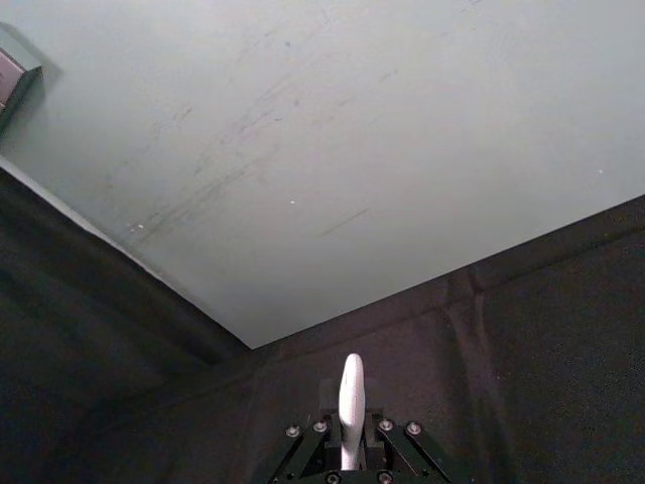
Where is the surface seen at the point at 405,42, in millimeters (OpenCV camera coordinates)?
(117, -281, 553)

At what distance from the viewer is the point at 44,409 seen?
2.630 feet

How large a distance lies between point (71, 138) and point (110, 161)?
0.251 ft

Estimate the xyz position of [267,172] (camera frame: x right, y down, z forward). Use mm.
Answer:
(-99, -128, 724)

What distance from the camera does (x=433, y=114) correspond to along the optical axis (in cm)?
61.2

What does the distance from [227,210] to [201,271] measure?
20.7cm

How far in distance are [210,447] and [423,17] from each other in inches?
24.24

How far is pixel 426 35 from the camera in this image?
544mm

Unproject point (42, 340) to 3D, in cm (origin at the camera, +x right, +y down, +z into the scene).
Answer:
(-57.6, 20.1, 81.1)

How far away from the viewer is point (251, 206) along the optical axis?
0.778 metres

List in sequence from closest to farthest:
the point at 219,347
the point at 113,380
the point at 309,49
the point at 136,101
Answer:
the point at 309,49 < the point at 136,101 < the point at 113,380 < the point at 219,347

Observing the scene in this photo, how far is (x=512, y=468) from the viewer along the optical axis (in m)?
0.257

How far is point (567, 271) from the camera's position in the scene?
31.8 centimetres

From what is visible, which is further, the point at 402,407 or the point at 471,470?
the point at 402,407

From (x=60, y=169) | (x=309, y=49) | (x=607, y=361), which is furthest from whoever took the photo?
(x=60, y=169)

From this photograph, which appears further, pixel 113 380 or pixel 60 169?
pixel 113 380

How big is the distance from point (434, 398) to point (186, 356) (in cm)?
80.4

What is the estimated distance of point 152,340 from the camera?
94.8 centimetres

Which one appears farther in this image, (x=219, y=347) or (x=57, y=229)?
(x=219, y=347)

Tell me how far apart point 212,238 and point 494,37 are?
2.054 ft

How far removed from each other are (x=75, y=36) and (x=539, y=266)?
0.720 meters

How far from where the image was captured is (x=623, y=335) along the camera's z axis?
26.3 cm

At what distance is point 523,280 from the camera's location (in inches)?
13.41
